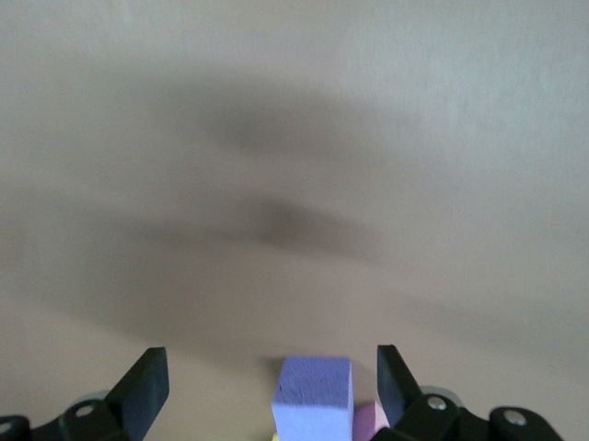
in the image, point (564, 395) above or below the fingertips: Below.
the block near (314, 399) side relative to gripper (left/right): Right.
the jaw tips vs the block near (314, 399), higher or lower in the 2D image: Higher.
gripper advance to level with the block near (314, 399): 10.0 centimeters.
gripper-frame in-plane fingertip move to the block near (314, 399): 2.5 centimeters right / 9.0 centimeters down.
